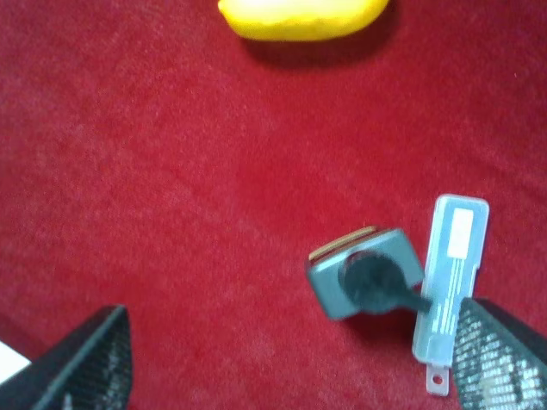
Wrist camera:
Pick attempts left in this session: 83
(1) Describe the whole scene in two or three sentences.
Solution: A red, cloth-like surface fills most of the view, with a smooth yellow object cut off by the top edge. Toward the lower right are a grey boxy item with a dark nozzle-like top and, beside it, a long, narrow pale blue-grey object with a small holed tab at one end. Dark, blurry gripper fingers show in the lower corners, and part of something white is visible at the lower left.
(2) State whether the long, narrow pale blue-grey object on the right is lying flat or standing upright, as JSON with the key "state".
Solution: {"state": "lying flat"}
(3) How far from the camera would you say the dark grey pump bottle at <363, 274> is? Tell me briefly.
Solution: Estimated at 26.8 cm.
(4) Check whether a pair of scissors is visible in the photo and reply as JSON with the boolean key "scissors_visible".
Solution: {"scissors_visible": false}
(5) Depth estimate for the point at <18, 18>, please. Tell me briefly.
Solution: The depth is 41.1 cm.
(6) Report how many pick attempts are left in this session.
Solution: There are 83 pick attempts left in this session.
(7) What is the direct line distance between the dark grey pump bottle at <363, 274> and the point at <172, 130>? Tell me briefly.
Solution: I'd say 20.9 cm.
